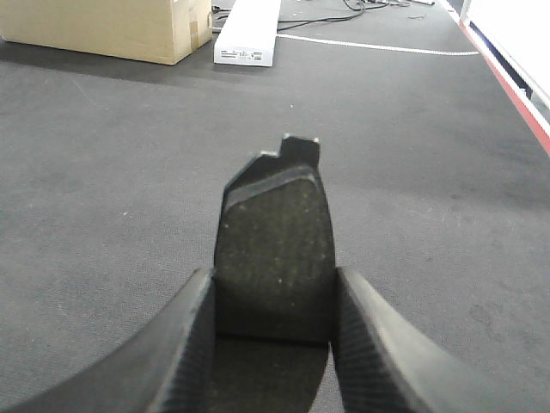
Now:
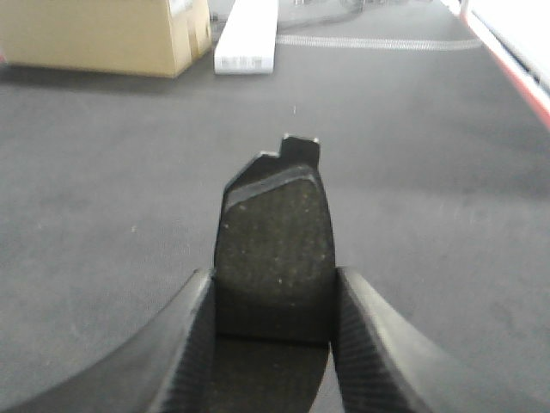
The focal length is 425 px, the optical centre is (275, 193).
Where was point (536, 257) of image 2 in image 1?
[518, 264]
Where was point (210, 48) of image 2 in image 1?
[211, 38]
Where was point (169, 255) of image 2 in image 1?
[160, 242]
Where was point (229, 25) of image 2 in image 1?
[231, 17]
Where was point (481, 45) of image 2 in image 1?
[479, 54]
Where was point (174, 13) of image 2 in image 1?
[176, 0]
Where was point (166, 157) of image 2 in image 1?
[161, 144]
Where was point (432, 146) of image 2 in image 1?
[425, 150]
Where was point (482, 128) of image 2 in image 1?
[474, 136]
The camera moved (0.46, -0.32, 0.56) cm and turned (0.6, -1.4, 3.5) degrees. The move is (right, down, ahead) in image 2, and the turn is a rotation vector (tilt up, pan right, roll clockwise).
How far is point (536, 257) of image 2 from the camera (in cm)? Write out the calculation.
Match in image 1: (518, 264)
Lens distortion: small
With the camera's turn undone = (518, 264) rotated by (-0.6, 1.4, -3.5) degrees = (536, 254)
Shift in y = 254 - 257 = -3 px, too small to triangulate
Estimated depth ≈ 48.5 cm
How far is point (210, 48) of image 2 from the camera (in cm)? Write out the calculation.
Match in image 1: (211, 38)
Lens distortion: small
With the camera's turn undone = (211, 38) rotated by (-0.6, 1.4, -3.5) degrees = (213, 47)
Shift in x = 213 - 210 = 3 px, too small to triangulate
Estimated depth ≈ 116.8 cm
